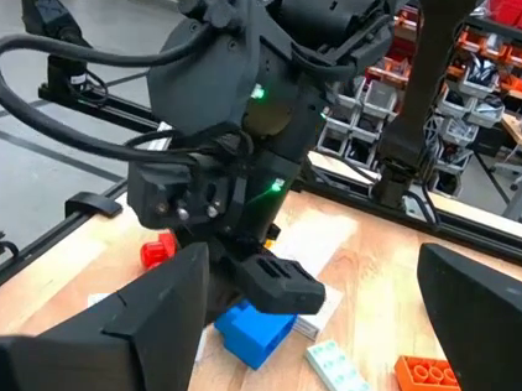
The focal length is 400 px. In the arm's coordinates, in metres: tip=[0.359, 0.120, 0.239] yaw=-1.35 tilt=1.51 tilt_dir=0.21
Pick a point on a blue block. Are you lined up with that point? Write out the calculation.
Blue block: at (255, 330)
Going straight down, the gripper lands: below the picture
Error right in the picture ≈ 0.017 m
Error up in the picture ≈ 0.176 m
Picture right, in the arm's axes = (cos(yaw), sin(yaw)) = (cos(-1.35), sin(-1.35)) = (0.219, -0.976)
Picture up, in the arm's axes = (-sin(yaw), cos(yaw)) = (0.976, 0.219)
Move = error right × picture right + error up × picture up = 0.017 × (0.219, -0.976) + 0.176 × (0.976, 0.219) = (0.175, 0.022) m
New position = tip + move = (0.359, 0.120) + (0.175, 0.022) = (0.534, 0.142) m
Length of the move = √(0.175² + 0.022²) = 0.176 m
Lined up (within 0.02 m)? 0.176 ≥ 0.02, so no
